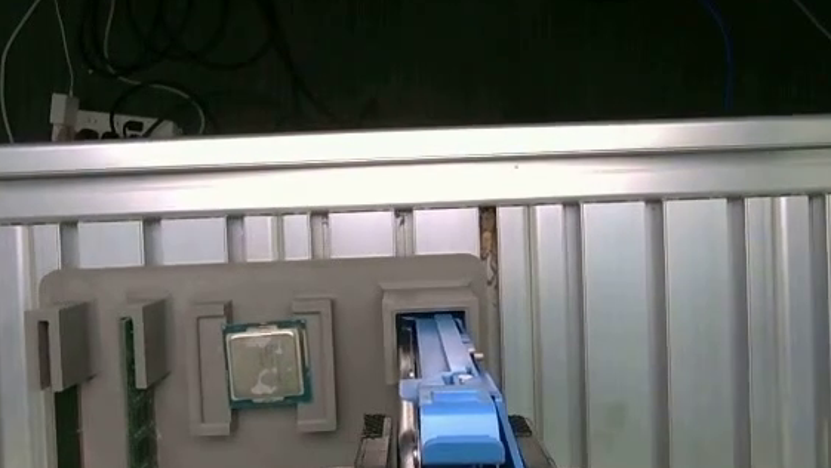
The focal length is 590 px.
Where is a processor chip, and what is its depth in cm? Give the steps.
Location: (267, 363)
Opposite edges: (225, 368), (306, 361)
Size in the image = √((306 - 225)² + (368 - 361)²) = 81 px
True size ≈ 3.6 cm
Distance from the camera = focal length × true size / size in the image = 590 × 3.6 / 81 = 26.2 cm
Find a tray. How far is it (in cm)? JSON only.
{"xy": [341, 280], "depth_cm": 26.8}
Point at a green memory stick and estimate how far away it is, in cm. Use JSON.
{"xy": [137, 428], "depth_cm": 24.8}
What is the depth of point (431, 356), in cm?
17.8
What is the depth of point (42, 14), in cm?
110.2
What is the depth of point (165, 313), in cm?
26.2
